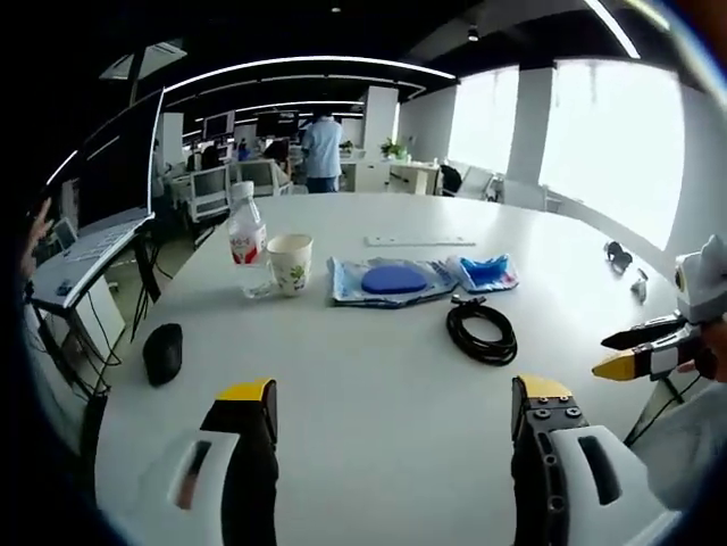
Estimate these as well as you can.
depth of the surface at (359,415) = 206 mm
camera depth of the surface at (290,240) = 362 mm
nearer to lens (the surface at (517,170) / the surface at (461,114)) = the surface at (517,170)
